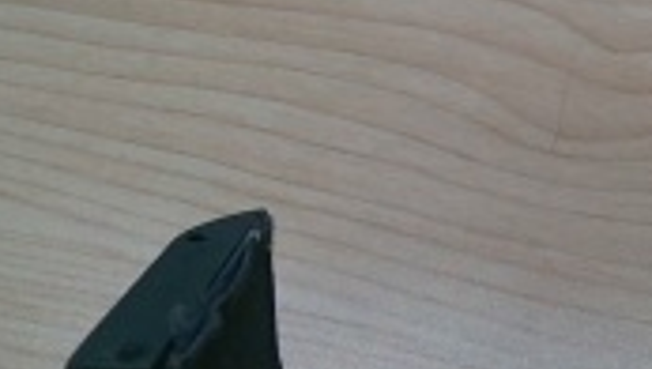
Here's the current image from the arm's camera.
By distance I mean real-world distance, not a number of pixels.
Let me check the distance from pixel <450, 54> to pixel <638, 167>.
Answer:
2.0in
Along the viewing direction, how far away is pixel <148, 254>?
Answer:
6.5in
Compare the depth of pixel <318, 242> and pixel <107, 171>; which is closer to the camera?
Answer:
pixel <318, 242>
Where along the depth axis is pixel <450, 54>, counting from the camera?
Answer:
6.9in
